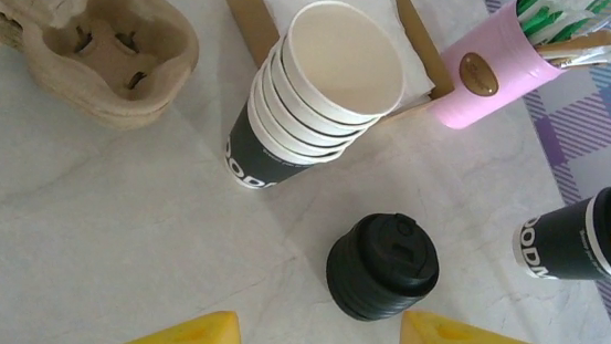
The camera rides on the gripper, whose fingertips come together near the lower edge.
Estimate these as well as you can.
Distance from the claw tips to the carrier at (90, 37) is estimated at 340 mm.
